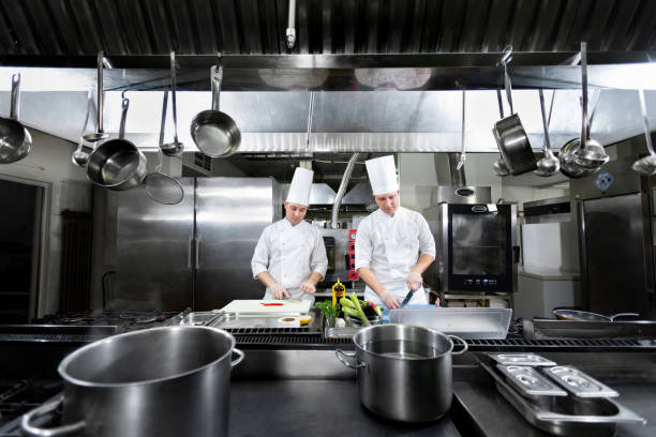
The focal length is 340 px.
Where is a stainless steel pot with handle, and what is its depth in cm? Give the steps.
Pixel: (403, 371)
Edge pixels: (338, 349), (451, 393)
Apparent span = √((451 - 338)² + (393 - 349)²) = 121 px
Physical span ≈ 35.2 cm
Depth = focal length · physical span / apparent span = 340 · 35.2 / 121 = 98.9 cm
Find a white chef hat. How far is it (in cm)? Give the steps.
Pixel: (382, 175)
Edge pixels: (378, 157), (386, 193)
Apparent span = √((386 - 378)² + (193 - 157)²) = 37 px
Physical span ≈ 26.5 cm
Depth = focal length · physical span / apparent span = 340 · 26.5 / 37 = 243.5 cm
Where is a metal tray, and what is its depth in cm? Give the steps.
Pixel: (458, 320)
Edge pixels: (389, 315), (509, 325)
Apparent span = √((509 - 389)² + (325 - 315)²) = 120 px
Physical span ≈ 47.1 cm
Depth = focal length · physical span / apparent span = 340 · 47.1 / 120 = 133.4 cm
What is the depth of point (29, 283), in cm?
320.8
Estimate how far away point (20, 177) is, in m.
3.03
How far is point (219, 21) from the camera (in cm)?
155.4
